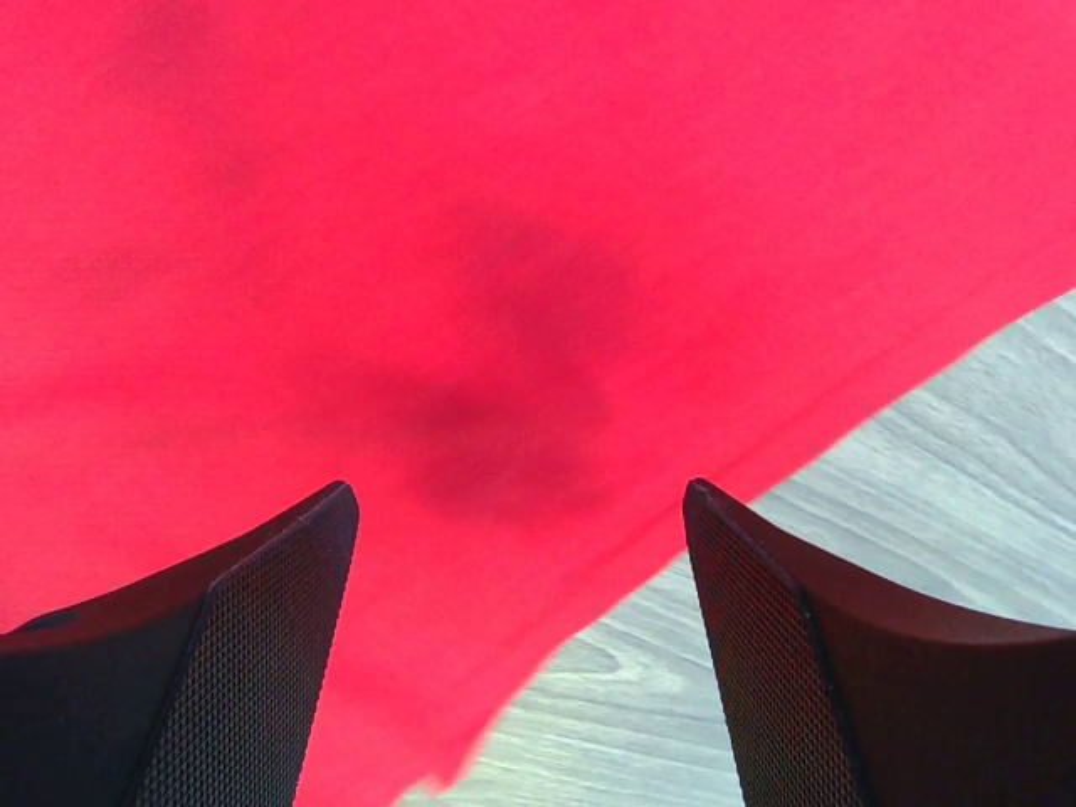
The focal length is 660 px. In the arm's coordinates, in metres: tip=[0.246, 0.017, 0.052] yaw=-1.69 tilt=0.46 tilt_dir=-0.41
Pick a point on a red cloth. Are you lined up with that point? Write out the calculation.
Red cloth: pixel (513, 268)
Spot straight below the gripper: (500, 416)
Error right in the picture ≈ 0.004 m
Error up in the picture ≈ 0.043 m
Picture right, in the arm's axes = (cos(yaw), sin(yaw)) = (cos(-1.69), sin(-1.69)) = (-0.119, -0.993)
Picture up, in the arm's axes = (-sin(yaw), cos(yaw)) = (0.993, -0.119)
Move = error right × picture right + error up × picture up = 0.004 × (-0.119, -0.993) + 0.043 × (0.993, -0.119) = (0.042, -0.009) m
Target = tip + move = (0.246, 0.017) + (0.042, -0.009) = (0.288, 0.008) m
Distance to move = √(0.042² + (-0.009)²) = 0.043 m
Lined up (within 0.02 m)? 0.043 ≥ 0.02, so no
